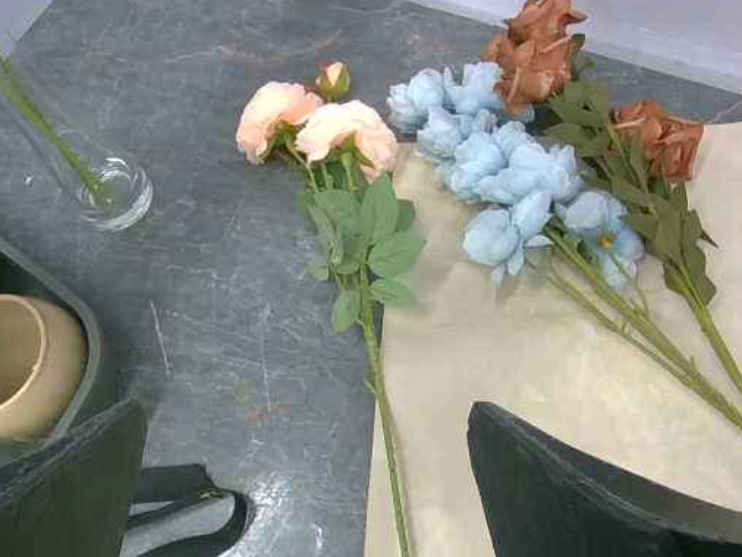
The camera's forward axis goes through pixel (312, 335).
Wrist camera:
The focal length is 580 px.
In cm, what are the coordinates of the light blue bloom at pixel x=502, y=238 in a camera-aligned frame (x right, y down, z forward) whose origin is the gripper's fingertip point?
12.7, -8.5, 22.8
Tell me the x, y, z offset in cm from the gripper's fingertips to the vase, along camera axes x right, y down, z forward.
-17.2, -15.0, 32.9
